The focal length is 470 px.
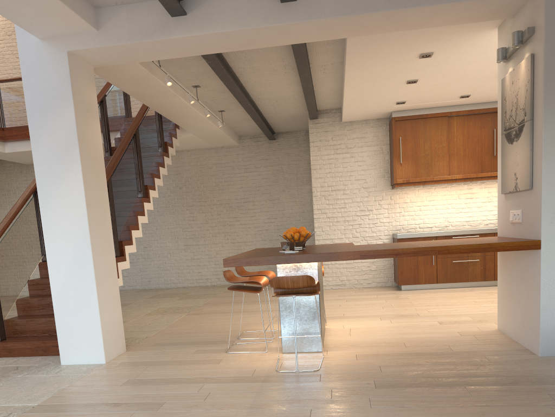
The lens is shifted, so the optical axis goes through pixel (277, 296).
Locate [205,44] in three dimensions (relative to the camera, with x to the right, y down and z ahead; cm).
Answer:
(-62, -217, 408)

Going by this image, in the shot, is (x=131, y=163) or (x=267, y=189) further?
(x=267, y=189)

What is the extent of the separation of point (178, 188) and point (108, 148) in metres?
2.49

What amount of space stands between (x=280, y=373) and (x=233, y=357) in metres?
0.71

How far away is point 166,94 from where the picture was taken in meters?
5.86

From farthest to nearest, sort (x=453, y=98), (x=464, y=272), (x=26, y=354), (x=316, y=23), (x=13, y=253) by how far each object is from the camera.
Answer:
(x=464, y=272), (x=453, y=98), (x=13, y=253), (x=26, y=354), (x=316, y=23)

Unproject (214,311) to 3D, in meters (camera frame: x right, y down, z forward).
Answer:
(-0.92, 0.21, 6.90)

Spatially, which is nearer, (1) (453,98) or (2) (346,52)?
(2) (346,52)

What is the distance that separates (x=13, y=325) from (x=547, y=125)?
5358 millimetres

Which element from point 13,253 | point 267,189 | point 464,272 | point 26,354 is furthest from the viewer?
point 267,189

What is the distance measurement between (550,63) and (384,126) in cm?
456

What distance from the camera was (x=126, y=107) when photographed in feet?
27.4

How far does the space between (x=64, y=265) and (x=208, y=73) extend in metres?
3.01

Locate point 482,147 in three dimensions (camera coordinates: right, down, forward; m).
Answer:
(3.18, -2.31, 7.34)

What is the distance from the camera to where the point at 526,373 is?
3379 millimetres

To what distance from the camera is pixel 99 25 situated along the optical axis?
394 cm

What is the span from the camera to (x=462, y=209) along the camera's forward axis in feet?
25.9

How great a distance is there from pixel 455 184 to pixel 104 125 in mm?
5775

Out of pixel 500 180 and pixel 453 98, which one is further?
pixel 453 98

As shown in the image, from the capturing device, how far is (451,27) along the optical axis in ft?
13.9

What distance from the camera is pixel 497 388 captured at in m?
3.12

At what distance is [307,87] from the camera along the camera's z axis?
19.9ft

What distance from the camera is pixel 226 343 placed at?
4886 millimetres
